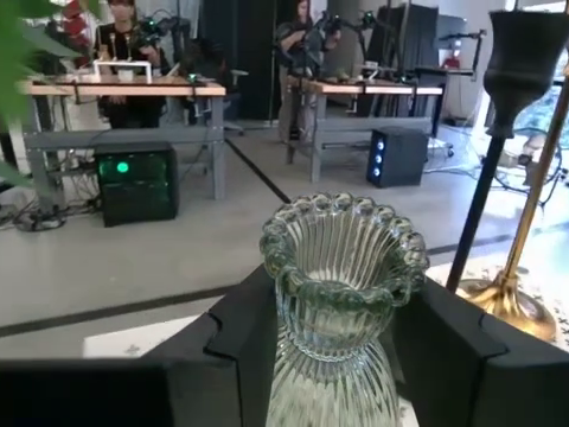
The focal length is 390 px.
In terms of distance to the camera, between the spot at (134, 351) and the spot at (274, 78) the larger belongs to the spot at (274, 78).
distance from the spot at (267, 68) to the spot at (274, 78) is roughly 0.5 feet
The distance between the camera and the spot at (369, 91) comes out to 10.2 feet.
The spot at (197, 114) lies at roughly 10.0 feet from the camera.
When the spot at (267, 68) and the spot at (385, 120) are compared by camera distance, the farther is the spot at (267, 68).
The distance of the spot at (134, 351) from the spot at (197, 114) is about 9.9 feet.
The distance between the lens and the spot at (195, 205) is 9.7 feet.
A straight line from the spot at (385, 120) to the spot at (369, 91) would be 1.7 feet long.
